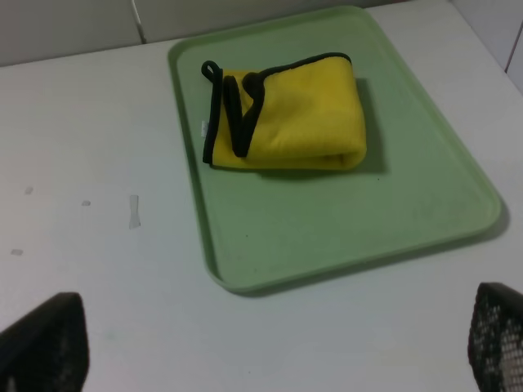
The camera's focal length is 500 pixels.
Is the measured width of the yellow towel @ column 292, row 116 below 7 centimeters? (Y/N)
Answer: N.
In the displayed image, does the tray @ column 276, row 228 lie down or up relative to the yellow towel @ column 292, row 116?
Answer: down
